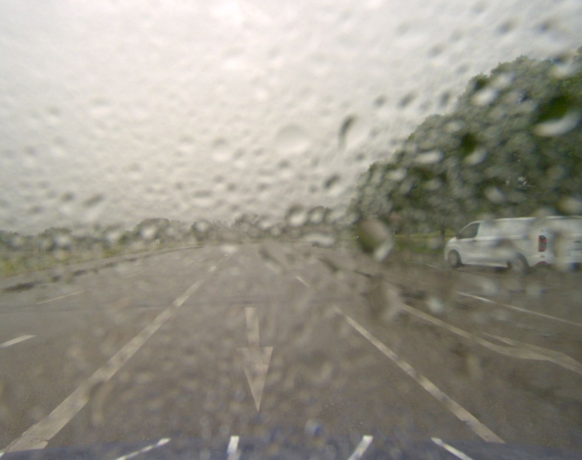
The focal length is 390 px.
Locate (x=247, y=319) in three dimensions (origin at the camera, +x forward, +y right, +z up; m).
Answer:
(7.67, -0.92, -1.78)

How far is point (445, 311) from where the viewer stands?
824cm

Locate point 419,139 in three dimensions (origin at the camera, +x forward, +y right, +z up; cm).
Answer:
(3691, 1088, 788)

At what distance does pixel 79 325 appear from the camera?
734 centimetres

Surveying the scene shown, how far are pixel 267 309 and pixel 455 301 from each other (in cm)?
415

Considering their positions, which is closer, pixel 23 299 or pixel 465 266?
pixel 23 299

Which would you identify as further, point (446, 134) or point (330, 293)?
point (446, 134)

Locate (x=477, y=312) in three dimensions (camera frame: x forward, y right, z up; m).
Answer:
(8.13, 3.48, -1.60)

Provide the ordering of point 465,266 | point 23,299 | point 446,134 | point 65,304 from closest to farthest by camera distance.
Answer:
point 65,304 < point 23,299 < point 465,266 < point 446,134

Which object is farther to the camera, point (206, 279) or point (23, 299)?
point (206, 279)

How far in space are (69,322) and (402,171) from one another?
3334cm

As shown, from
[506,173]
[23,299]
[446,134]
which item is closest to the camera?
[23,299]

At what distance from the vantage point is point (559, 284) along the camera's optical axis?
12707 millimetres

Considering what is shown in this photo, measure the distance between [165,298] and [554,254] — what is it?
11420 millimetres

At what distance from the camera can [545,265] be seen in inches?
522

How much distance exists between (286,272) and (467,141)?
16.0m

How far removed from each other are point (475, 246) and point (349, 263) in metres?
6.41

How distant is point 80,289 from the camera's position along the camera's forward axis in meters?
12.7

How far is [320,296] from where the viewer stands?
10223mm

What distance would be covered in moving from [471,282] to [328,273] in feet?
16.7

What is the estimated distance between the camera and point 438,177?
2985 cm

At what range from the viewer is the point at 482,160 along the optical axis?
25247 millimetres

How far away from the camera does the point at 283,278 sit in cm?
1447
